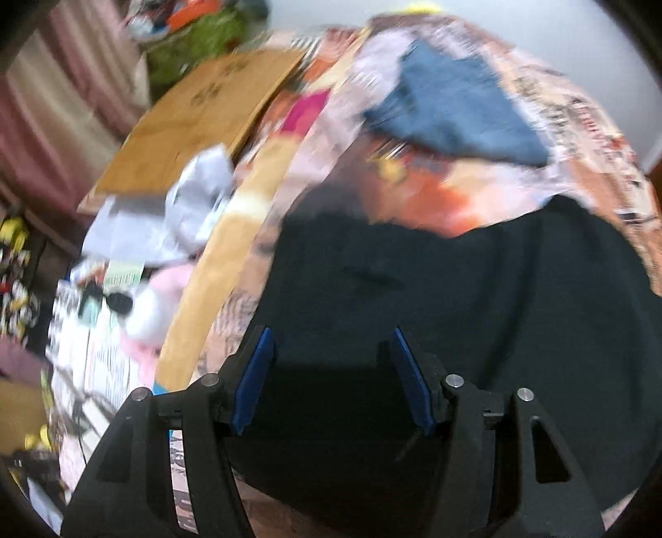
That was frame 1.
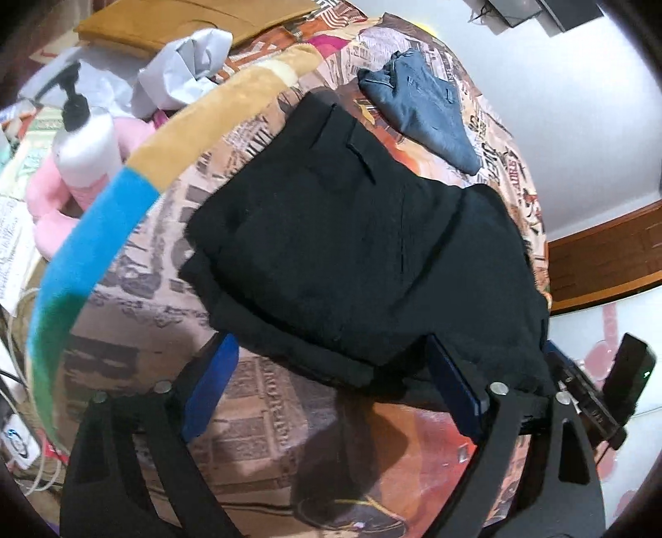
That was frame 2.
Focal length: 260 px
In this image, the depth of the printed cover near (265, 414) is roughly 9.3cm.
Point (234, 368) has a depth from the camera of 9.9cm.
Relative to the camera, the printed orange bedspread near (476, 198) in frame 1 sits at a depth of 21.2cm.
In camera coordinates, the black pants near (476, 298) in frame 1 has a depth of 13.9cm.
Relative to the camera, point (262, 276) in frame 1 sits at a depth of 15.8cm.
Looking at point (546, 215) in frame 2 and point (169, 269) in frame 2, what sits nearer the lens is point (169, 269) in frame 2.
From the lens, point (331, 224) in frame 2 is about 13.5cm away.
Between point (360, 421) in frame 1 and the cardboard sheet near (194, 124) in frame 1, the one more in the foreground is point (360, 421) in frame 1.
